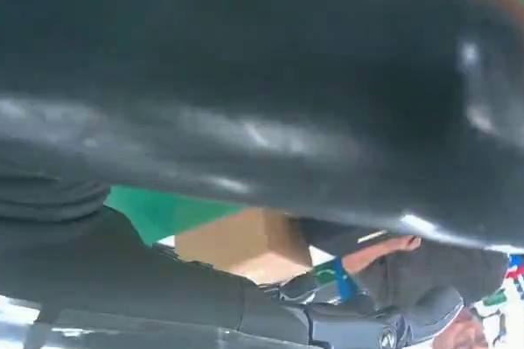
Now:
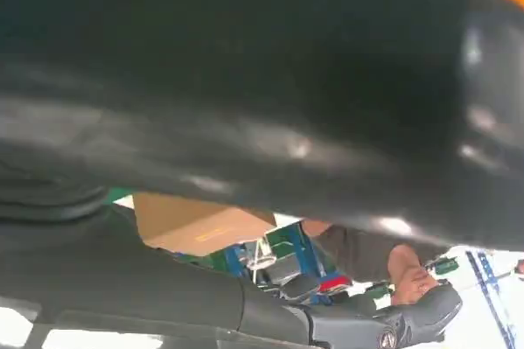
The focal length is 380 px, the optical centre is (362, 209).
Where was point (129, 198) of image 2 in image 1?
[169, 239]
